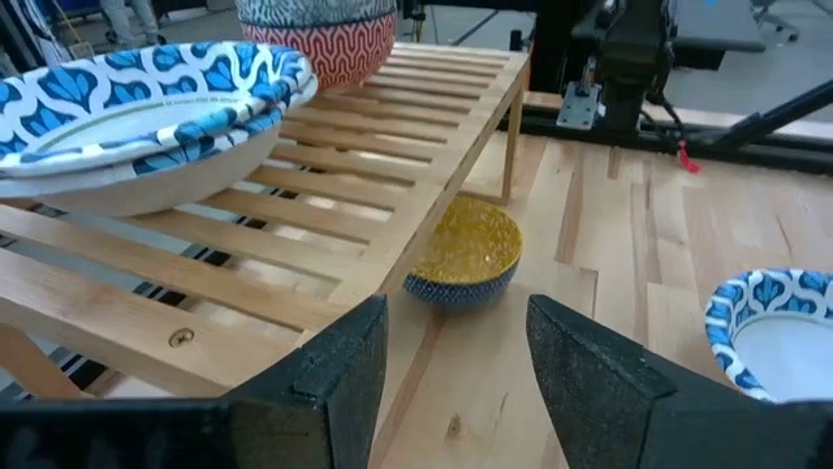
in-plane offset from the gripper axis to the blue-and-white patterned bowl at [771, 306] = Right by 27.7 centimetres, down by 11.4 centimetres
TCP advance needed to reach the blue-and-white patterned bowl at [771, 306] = 20.7 centimetres
